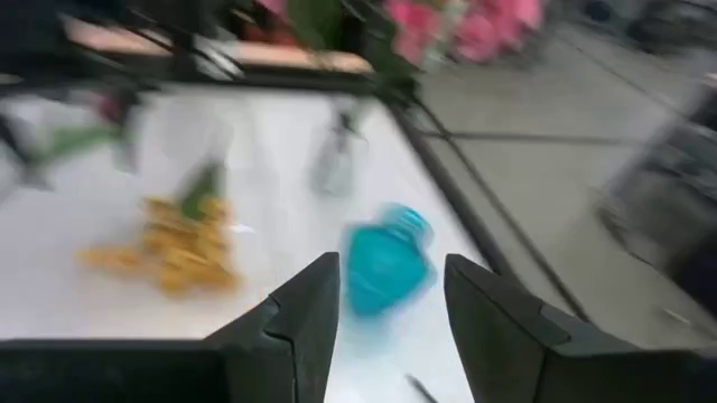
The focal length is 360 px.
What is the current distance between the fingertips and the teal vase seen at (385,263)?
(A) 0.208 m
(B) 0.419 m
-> (A)
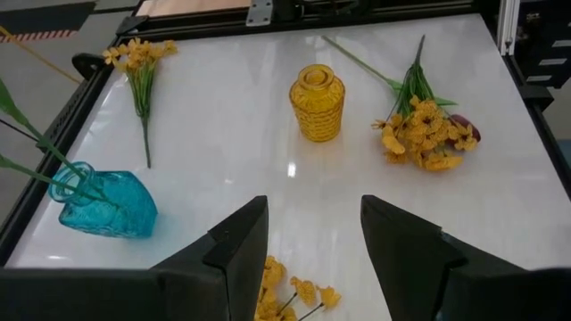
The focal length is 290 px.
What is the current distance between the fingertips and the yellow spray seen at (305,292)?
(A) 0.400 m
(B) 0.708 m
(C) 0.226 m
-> (C)
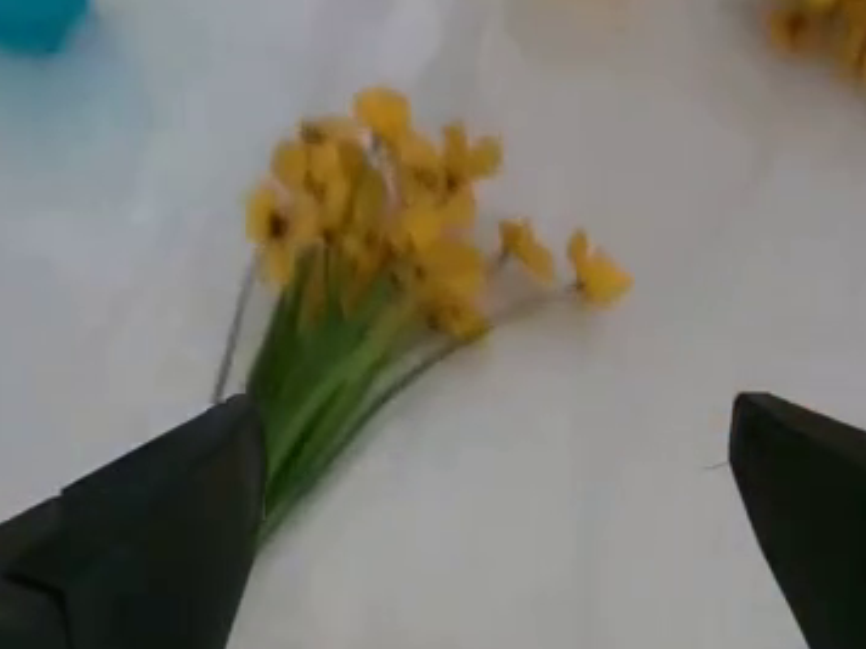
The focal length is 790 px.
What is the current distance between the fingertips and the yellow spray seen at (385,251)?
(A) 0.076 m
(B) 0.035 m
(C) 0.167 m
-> (C)
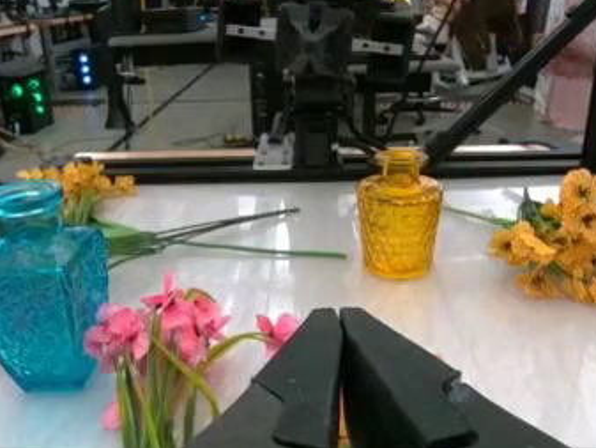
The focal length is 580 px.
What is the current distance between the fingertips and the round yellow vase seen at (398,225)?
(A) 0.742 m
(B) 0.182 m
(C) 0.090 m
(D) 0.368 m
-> (D)
